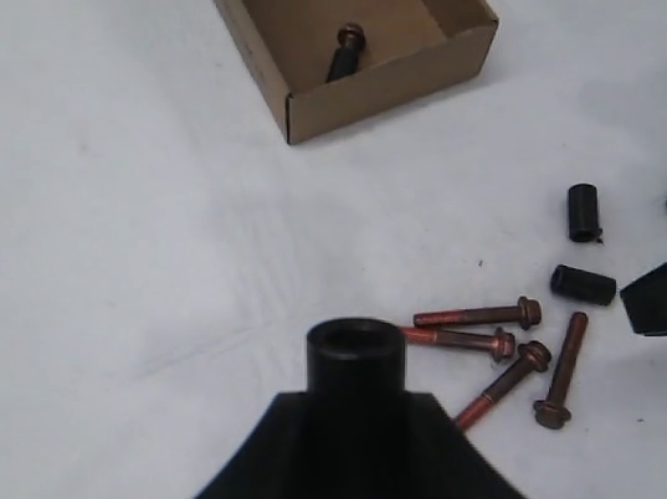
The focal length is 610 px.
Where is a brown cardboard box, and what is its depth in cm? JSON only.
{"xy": [435, 52], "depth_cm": 37.6}
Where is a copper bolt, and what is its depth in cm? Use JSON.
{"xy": [534, 354], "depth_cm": 33.9}
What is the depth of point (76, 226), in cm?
35.9
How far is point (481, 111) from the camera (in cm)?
41.3
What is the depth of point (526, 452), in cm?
32.8
